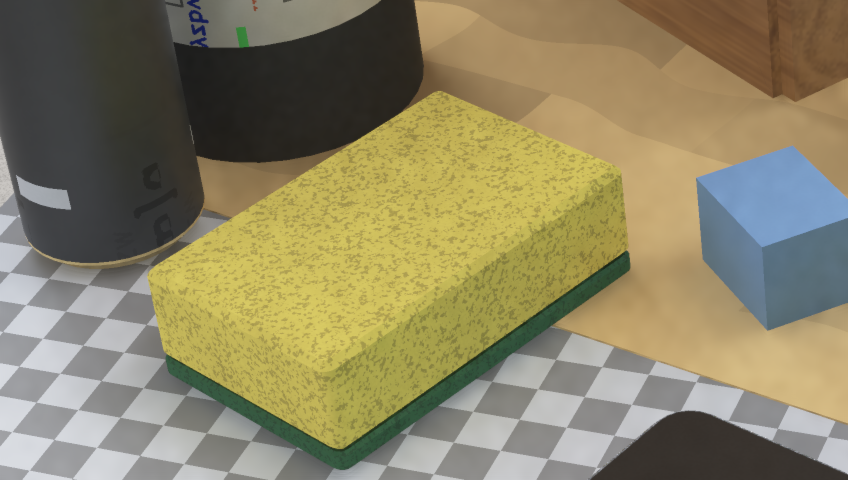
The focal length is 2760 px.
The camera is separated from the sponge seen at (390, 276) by 0.706 meters.
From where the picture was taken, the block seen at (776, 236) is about 0.711 meters away.
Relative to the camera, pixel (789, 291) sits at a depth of 0.719 meters.
